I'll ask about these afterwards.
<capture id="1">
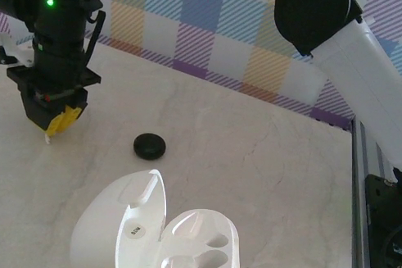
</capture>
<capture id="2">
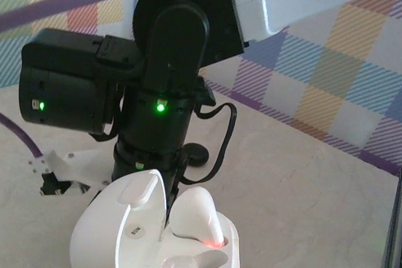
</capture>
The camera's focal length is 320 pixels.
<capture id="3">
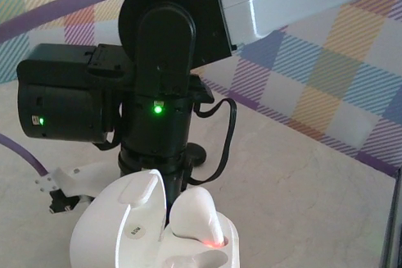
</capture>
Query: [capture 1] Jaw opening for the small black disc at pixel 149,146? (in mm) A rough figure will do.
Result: Around 48 millimeters
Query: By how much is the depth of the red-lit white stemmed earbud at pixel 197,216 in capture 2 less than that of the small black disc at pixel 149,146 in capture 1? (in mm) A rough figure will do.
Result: 397 millimeters
